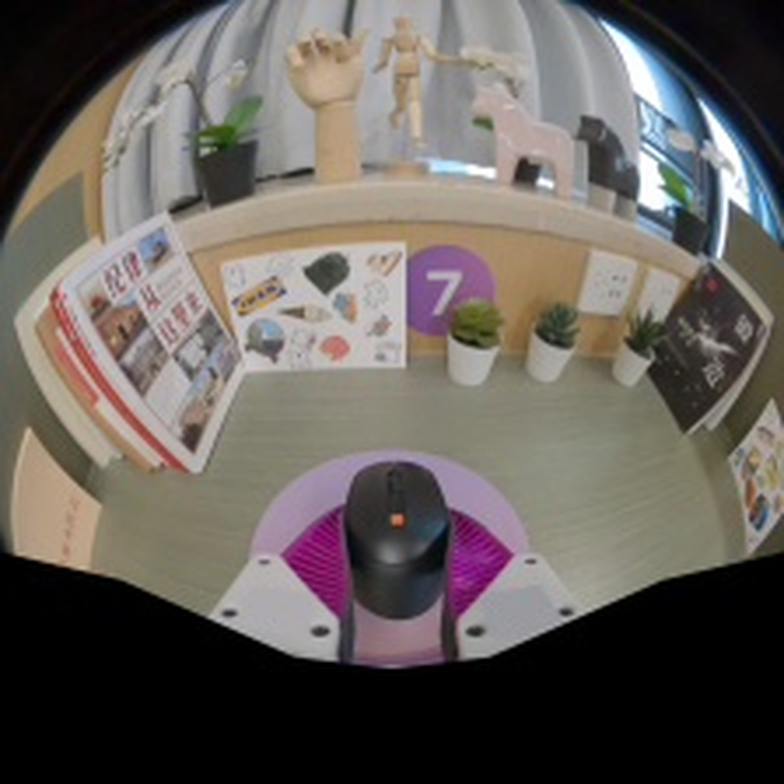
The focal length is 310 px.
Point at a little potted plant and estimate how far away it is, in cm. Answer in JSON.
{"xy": [474, 337], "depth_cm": 31.5}
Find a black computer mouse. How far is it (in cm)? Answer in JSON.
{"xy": [397, 516], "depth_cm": 11.9}
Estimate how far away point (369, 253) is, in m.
0.296
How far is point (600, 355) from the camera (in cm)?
39.3
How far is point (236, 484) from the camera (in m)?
0.264
